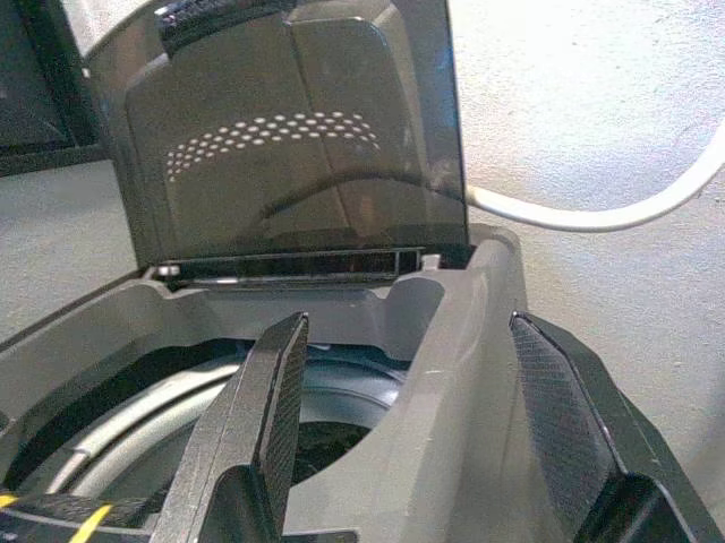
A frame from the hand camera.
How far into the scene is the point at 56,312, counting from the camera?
503 mm
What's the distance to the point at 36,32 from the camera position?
637 mm
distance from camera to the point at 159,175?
543 mm
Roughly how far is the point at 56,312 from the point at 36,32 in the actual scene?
416 mm
